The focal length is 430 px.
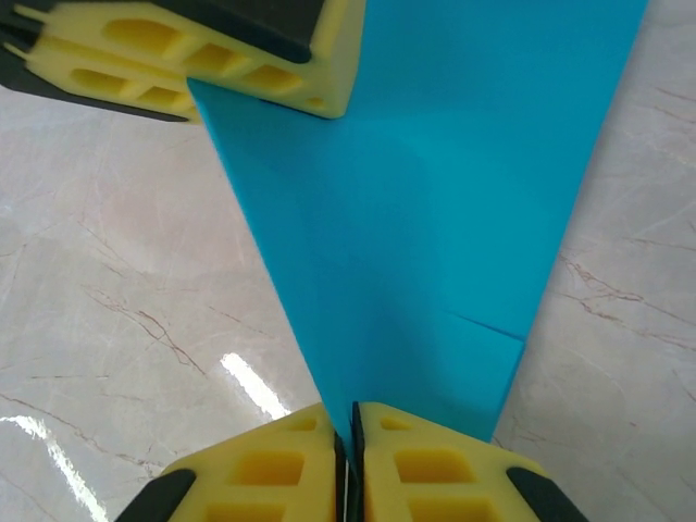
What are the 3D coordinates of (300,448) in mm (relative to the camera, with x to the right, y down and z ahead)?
(-7, 30, 70)

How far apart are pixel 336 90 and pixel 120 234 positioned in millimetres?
97

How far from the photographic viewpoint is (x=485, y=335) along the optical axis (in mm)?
94

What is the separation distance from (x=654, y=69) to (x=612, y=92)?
0.011 m

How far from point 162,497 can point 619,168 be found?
4.23 inches

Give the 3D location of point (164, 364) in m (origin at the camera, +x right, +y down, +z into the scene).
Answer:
(-0.052, 0.030, 0.124)

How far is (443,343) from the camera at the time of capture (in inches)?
3.76

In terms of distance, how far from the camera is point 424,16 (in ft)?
0.384

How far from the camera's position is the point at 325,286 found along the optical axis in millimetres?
98

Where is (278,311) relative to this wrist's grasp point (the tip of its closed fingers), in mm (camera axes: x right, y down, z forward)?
(-19, -22, 23)

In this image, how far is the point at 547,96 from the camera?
10.0 centimetres

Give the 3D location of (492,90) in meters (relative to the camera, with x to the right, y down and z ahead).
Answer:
(0.036, -0.042, 0.104)

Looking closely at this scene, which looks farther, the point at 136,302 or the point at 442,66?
the point at 136,302

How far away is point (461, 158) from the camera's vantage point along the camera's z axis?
4.03 inches

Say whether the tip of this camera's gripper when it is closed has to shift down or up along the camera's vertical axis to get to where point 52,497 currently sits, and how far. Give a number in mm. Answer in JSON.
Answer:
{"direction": "down", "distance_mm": 36}

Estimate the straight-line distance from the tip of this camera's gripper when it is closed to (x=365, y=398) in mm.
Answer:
7

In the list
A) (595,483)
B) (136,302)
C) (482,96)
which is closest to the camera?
(595,483)

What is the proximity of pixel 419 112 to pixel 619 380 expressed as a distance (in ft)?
0.247

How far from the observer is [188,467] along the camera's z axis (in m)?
0.064

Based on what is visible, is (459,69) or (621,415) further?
(459,69)

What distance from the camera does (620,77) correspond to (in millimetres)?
98

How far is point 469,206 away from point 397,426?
0.052 m

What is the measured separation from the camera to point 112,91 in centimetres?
8.0

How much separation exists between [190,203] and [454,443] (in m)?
0.104

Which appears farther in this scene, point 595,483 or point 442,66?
point 442,66

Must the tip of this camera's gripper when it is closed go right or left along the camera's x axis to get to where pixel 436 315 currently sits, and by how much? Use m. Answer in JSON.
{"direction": "right", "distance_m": 0.020}

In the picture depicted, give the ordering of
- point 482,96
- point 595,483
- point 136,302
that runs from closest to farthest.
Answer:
point 595,483, point 482,96, point 136,302
